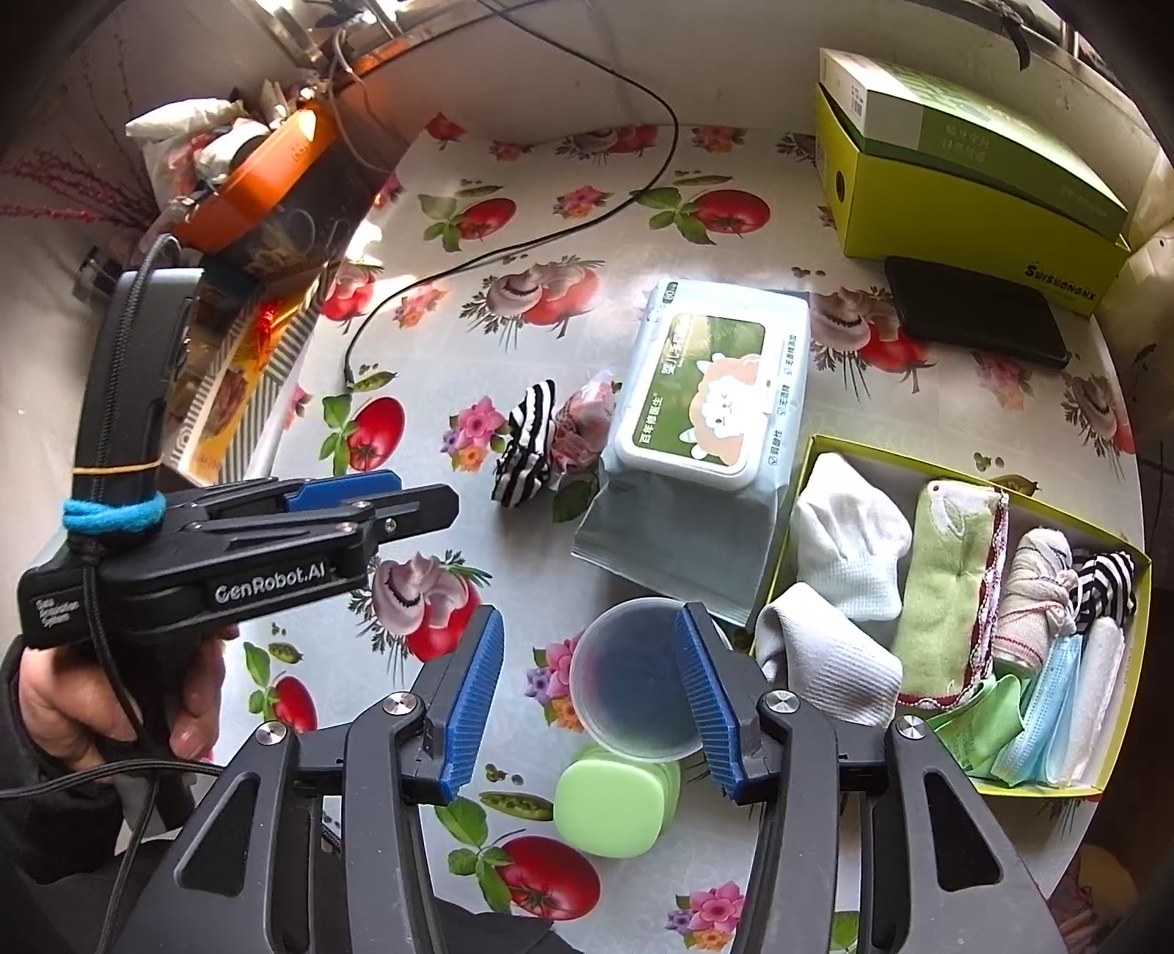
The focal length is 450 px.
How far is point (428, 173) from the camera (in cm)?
39.7
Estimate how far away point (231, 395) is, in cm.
48.0
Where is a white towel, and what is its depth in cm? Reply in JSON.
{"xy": [808, 647], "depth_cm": 16.0}
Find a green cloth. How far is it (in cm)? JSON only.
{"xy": [955, 514], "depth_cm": 16.6}
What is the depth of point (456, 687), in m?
0.084
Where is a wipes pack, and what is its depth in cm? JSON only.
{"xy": [698, 455], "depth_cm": 18.6}
